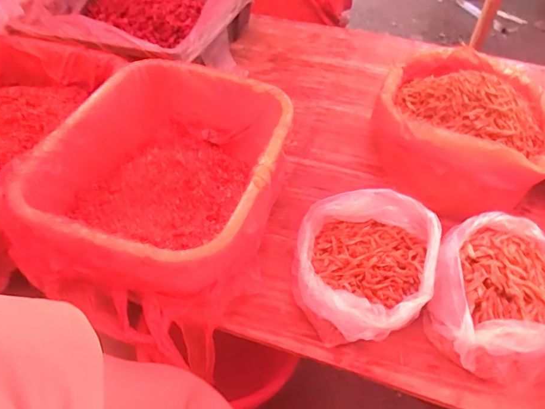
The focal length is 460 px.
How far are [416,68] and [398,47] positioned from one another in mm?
251

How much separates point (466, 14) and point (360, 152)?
5.901 feet

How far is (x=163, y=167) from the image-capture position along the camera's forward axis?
0.746 meters

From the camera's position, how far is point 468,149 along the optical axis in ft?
2.203

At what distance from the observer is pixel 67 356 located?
0.884 feet

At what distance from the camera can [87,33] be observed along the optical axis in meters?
0.854

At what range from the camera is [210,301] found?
626 mm

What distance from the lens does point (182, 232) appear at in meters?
0.680

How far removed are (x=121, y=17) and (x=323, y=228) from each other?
681 mm

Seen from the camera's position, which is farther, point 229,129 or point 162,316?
point 229,129

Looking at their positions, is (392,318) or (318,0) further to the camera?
(318,0)

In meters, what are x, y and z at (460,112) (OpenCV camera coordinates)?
(0.316, -0.154, 0.759)

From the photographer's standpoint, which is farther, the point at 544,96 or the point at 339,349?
the point at 544,96

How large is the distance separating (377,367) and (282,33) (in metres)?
0.867

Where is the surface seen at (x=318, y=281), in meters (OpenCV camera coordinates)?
(0.063, 0.104, 0.626)

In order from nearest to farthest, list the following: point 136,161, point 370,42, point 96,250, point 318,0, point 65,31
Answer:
point 96,250 < point 136,161 < point 65,31 < point 370,42 < point 318,0

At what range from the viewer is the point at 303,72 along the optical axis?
1.044m

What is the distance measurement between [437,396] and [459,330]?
3.52 inches

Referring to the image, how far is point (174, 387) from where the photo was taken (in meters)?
0.365

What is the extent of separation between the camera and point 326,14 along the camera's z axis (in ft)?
4.530

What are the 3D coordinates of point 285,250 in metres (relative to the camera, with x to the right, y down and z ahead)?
(0.019, 0.070, 0.705)

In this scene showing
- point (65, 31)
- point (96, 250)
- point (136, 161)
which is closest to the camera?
point (96, 250)

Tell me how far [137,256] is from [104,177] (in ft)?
0.836
